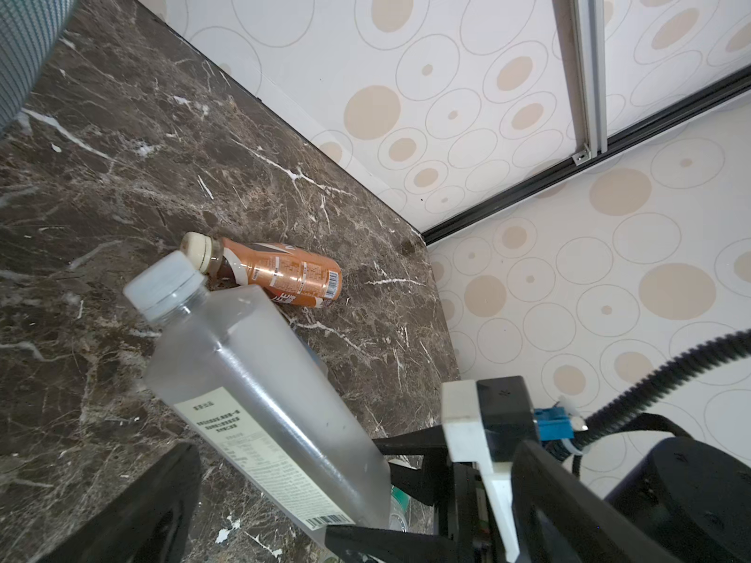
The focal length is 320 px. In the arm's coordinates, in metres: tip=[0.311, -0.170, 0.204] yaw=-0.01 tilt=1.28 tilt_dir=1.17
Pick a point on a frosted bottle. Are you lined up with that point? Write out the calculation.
Frosted bottle: at (233, 372)
Where the gripper would land if lowered straight down: (97, 497)
Gap right in the picture ≈ -0.010 m, ignoring height (the point only appears right of the landing spot because of the viewpoint)
Gap up in the picture ≈ 0.037 m
Picture right, in the arm's axes = (cos(yaw), sin(yaw)) = (cos(-0.01), sin(-0.01)) = (1.000, -0.010)
Picture up, in the arm's axes = (-sin(yaw), cos(yaw)) = (0.010, 1.000)
Move = gap right * picture right + gap up * picture up = -0.010 * (1.000, -0.010) + 0.037 * (0.010, 1.000) = (-0.010, 0.037) m
Goal = tip + move = (0.311, -0.170) + (-0.010, 0.037) = (0.301, -0.133) m
Length of the move = sqrt((-0.010)^2 + 0.037^2) = 0.038 m
Lined up (within 0.02 m)? 0.038 >= 0.02, so no
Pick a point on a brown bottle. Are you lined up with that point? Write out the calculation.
Brown bottle: at (299, 276)
Where the gripper would land if lowered straight down: (97, 497)
Gap right in the picture ≈ 0.085 m
Gap up in the picture ≈ 0.176 m
Picture right, in the arm's axes = (cos(yaw), sin(yaw)) = (cos(-0.01), sin(-0.01)) = (1.000, -0.010)
Picture up, in the arm's axes = (-sin(yaw), cos(yaw)) = (0.010, 1.000)
Move = gap right * picture right + gap up * picture up = 0.085 * (1.000, -0.010) + 0.176 * (0.010, 1.000) = (0.087, 0.175) m
Goal = tip + move = (0.311, -0.170) + (0.087, 0.175) = (0.398, 0.005) m
Length of the move = sqrt(0.087^2 + 0.175^2) = 0.195 m
Lined up (within 0.02 m)? 0.195 >= 0.02, so no
